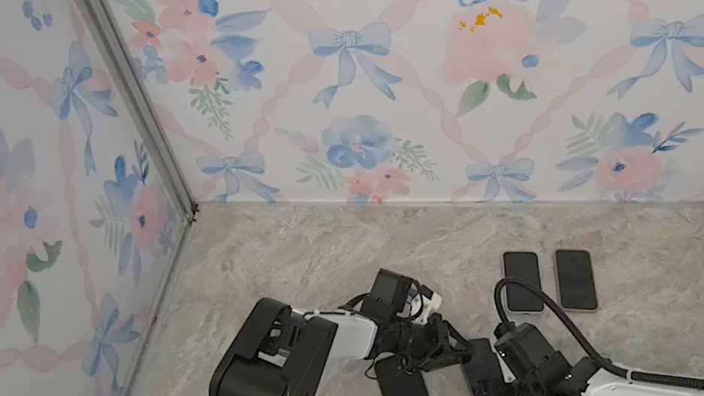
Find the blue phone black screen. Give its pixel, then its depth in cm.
(522, 269), 112.2 cm
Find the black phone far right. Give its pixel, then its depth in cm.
(576, 291), 108.6 cm
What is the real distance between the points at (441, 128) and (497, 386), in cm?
53.9
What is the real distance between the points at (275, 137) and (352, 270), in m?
0.31
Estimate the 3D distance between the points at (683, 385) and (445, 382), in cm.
46.9
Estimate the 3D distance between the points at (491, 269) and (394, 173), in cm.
29.7
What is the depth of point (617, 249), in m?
1.16
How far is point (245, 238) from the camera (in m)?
1.18
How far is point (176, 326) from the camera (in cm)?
104.3
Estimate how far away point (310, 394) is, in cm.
55.8
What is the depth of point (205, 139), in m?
1.14
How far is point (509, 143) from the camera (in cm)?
115.5
